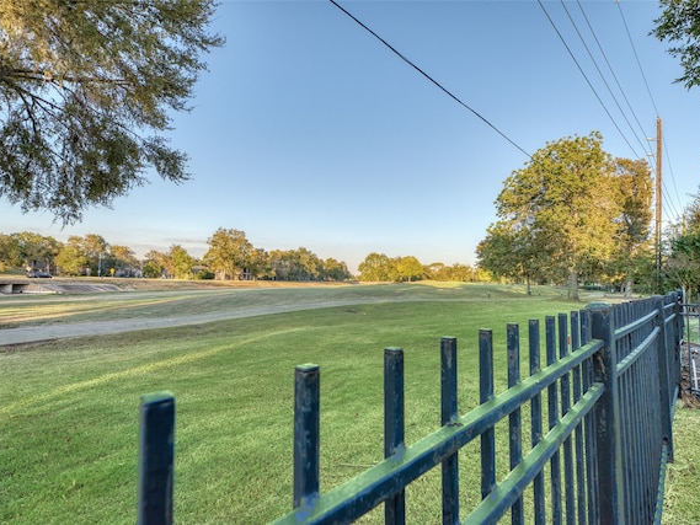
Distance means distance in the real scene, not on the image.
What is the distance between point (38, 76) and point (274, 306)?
12989mm

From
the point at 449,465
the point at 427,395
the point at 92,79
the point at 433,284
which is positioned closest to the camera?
the point at 449,465

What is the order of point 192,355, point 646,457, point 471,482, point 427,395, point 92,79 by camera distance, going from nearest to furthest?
point 646,457 → point 471,482 → point 427,395 → point 92,79 → point 192,355

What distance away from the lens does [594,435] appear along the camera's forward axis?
5.34 feet

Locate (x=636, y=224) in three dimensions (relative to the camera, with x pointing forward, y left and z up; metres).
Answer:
(31.94, -25.05, 3.31)

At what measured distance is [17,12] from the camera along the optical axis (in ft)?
13.6

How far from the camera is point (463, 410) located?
4035mm

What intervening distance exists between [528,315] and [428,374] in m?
9.02

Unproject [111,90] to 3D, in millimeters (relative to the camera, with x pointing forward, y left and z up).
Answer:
(5913, 3783, 2730)

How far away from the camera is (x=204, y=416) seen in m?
3.87

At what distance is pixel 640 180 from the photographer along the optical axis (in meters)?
32.6

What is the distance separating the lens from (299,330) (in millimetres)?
9805

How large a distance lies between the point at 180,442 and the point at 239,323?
28.2 ft

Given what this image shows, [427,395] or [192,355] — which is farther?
[192,355]

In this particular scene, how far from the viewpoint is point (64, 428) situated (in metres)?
3.60

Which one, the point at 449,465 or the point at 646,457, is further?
the point at 646,457

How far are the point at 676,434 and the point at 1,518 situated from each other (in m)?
5.79

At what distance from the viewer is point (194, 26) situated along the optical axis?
612 centimetres

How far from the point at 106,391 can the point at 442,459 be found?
529cm

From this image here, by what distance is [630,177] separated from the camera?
32.6m

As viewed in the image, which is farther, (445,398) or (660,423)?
(660,423)

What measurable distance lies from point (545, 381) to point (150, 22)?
6875 millimetres

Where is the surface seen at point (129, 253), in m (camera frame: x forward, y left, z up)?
(78.71, 46.51, 1.77)
